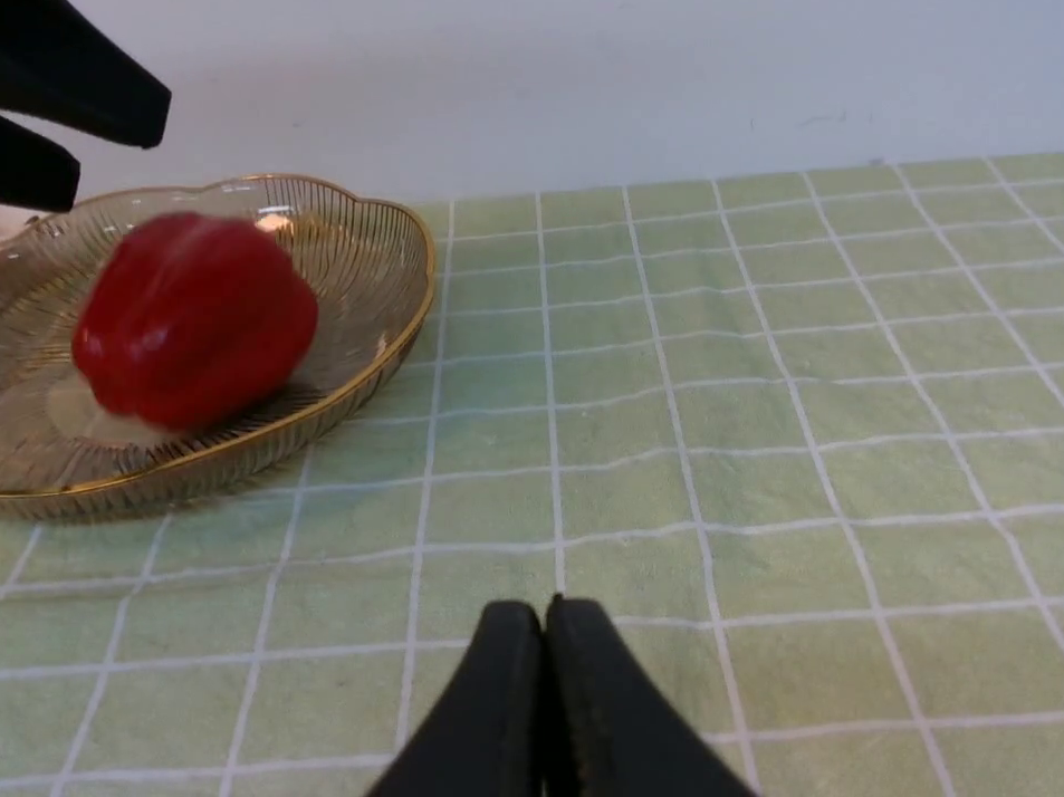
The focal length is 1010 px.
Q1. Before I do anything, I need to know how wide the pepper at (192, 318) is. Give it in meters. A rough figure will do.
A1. Roughly 0.09 m

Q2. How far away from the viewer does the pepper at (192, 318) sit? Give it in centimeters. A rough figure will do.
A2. Roughly 36 cm

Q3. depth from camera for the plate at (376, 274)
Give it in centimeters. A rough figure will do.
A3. Roughly 47 cm

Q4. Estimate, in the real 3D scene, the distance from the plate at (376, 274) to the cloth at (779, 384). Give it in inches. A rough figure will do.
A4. Roughly 7 in

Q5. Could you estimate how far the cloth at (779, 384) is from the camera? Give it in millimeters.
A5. Roughly 409 mm

